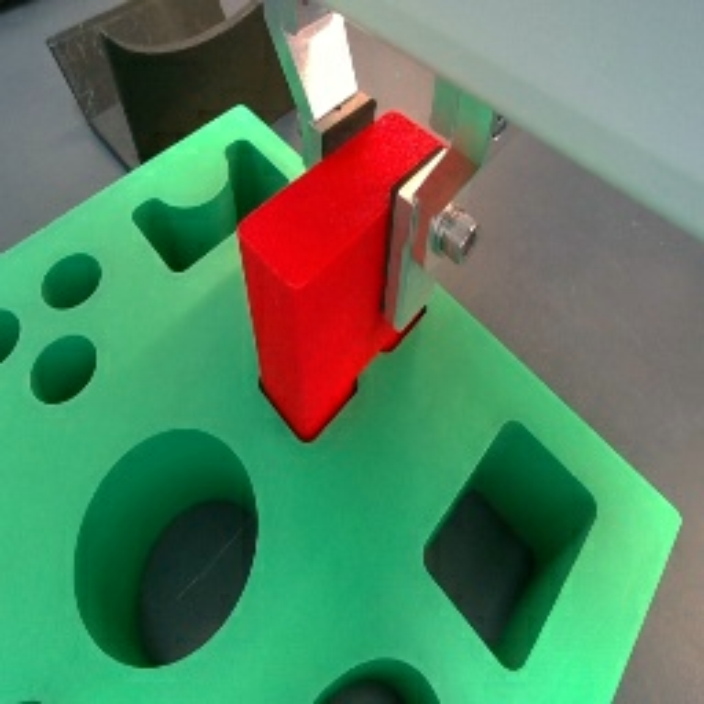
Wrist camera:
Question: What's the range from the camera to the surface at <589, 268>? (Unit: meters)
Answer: Roughly 0.249 m.

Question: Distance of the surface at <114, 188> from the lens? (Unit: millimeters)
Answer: 190 mm.

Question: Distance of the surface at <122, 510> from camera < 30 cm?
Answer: Yep.

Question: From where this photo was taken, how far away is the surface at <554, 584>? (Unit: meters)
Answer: About 0.136 m from the camera.

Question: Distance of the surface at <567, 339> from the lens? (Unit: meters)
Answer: It's roughly 0.227 m from the lens.

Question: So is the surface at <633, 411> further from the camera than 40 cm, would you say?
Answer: Nope.

